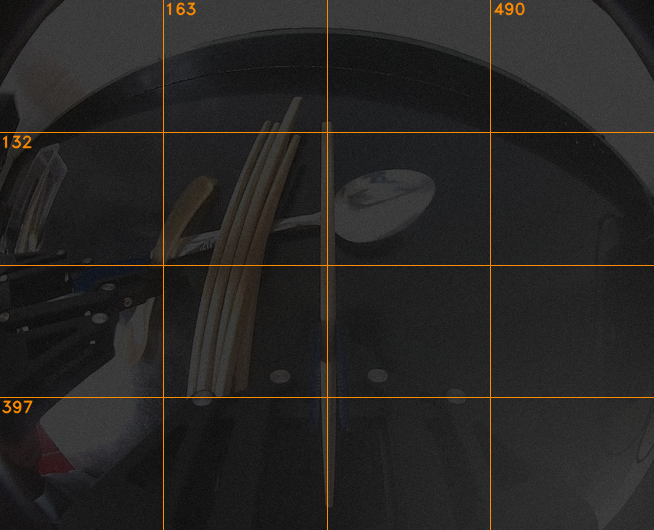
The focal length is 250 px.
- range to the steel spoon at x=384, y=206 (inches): 5.2
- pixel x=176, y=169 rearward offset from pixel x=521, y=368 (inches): 1.9
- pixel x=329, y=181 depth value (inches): 5.1
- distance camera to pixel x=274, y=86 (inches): 7.1
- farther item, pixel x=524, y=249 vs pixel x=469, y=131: pixel x=469, y=131
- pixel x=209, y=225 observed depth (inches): 5.8
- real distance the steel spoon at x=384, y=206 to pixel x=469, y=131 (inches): 4.9
